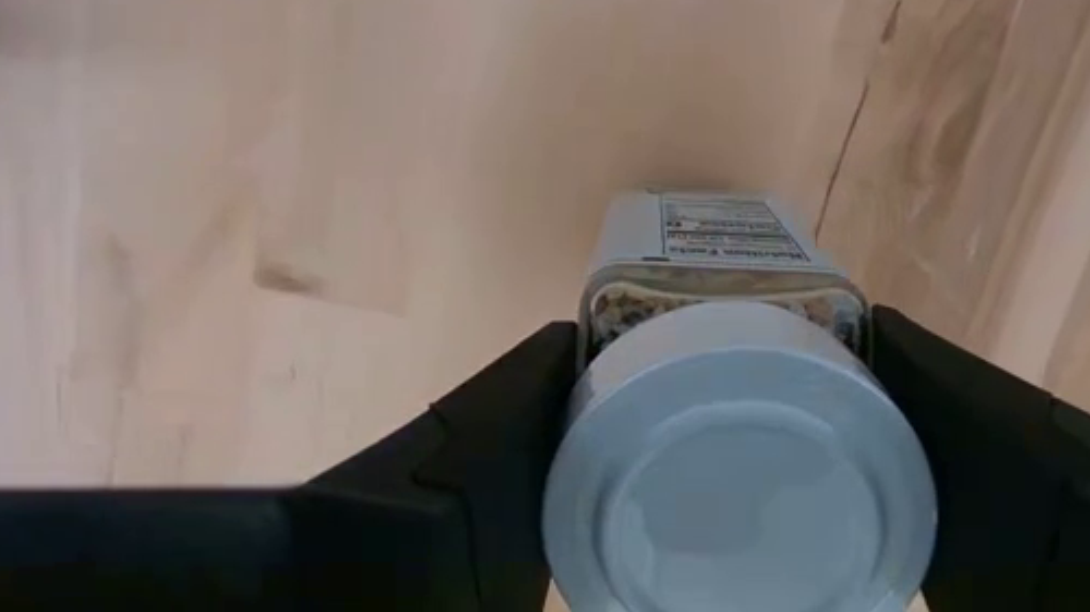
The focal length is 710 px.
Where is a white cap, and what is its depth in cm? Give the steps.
Position in the image: (740, 497)
Edges: (556, 458), (925, 458)
Apparent size = 925 − 556 = 369 px
Physical size ≈ 4.0 cm
Depth = focal length × physical size ÷ apparent size = 710 × 4.0 ÷ 369 = 7.7 cm
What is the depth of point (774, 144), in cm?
18.5
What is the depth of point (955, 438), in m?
0.074
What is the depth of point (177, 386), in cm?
19.0
